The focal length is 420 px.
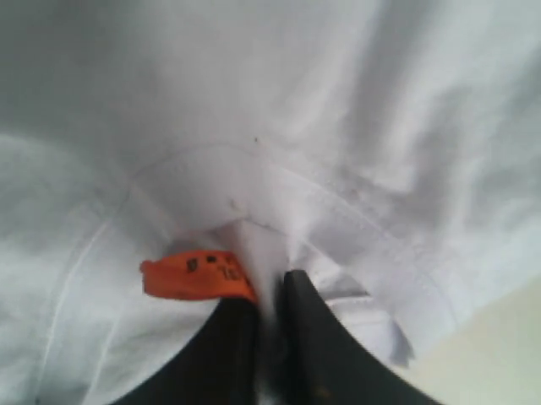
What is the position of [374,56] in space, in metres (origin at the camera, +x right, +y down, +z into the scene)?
(0.030, -0.036, 0.118)

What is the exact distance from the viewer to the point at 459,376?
167mm

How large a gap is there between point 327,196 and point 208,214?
3.8cm

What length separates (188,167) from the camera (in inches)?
4.76

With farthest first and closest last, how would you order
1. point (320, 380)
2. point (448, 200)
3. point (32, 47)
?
point (448, 200) → point (32, 47) → point (320, 380)

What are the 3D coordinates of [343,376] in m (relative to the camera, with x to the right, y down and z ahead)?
(0.012, 0.031, 0.068)

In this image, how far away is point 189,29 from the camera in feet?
0.351

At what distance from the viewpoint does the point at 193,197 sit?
122 mm

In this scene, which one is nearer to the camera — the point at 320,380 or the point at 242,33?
the point at 320,380

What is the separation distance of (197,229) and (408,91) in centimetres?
7.5

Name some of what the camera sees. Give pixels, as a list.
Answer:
- orange neck tag (196,276)

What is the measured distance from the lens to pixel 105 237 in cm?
12.5

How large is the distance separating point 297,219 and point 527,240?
3.22 inches

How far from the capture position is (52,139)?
0.366 ft

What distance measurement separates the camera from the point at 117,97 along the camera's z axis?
0.365 feet

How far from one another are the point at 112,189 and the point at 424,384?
5.52 inches

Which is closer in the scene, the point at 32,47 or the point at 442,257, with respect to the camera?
the point at 32,47

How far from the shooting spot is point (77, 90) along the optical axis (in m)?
0.108
